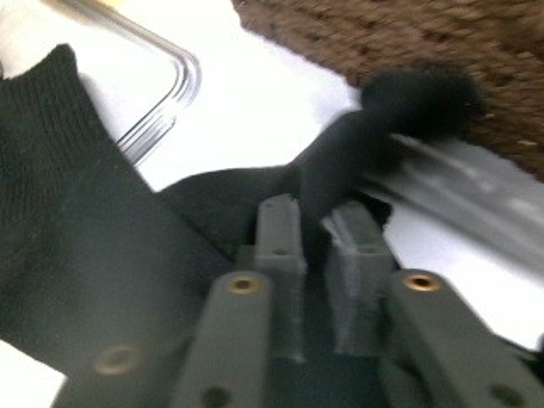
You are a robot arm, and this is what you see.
1. Okay, the wicker basket at column 529, row 94 versus the point at column 391, row 43: which one's closer to the camera? Answer in JSON.
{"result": "wicker basket at column 529, row 94"}
2. what depth is the point at column 441, row 175 at
Answer in centimeters. Answer in JSON.
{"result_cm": 14.2}
3. distance camera the point at column 337, row 153
Answer in centimeters. Answer in JSON.
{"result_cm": 9.7}
